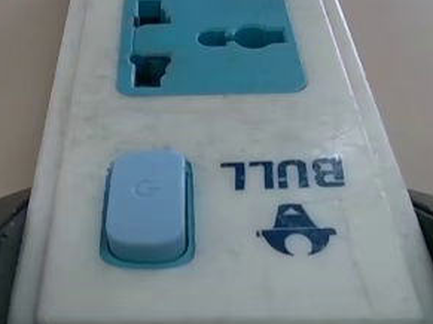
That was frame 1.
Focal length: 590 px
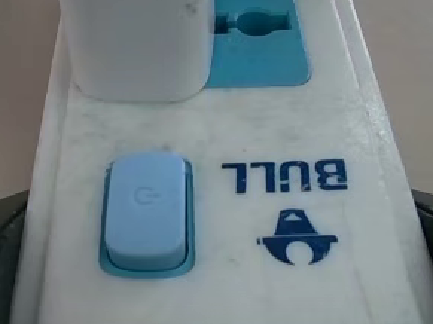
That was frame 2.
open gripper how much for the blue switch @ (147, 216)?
1.1 cm
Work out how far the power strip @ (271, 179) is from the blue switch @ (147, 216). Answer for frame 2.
2.0 cm
